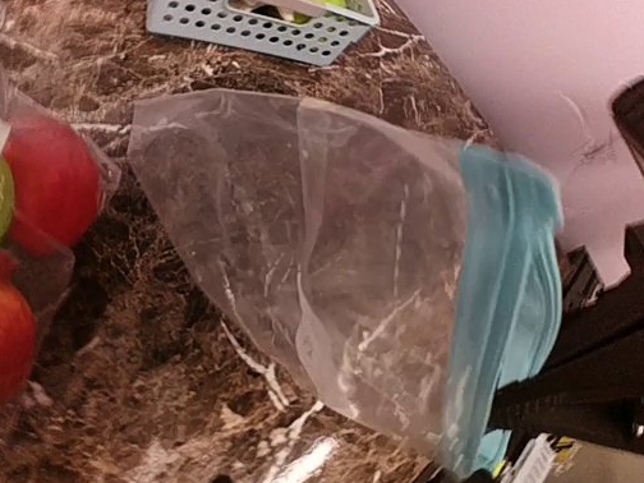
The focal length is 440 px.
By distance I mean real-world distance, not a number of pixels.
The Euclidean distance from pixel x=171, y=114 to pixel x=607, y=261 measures 65.7 cm.
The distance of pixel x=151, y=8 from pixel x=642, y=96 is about 36.6 cm.
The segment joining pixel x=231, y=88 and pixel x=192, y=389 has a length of 24.9 cm.
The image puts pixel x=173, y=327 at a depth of 25.7 cm.
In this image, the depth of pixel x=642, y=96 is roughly 7.5 cm.
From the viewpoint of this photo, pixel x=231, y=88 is 36.2 cm away.
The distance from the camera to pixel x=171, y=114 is 30.0 cm.
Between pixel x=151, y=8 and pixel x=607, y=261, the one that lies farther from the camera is pixel x=607, y=261.
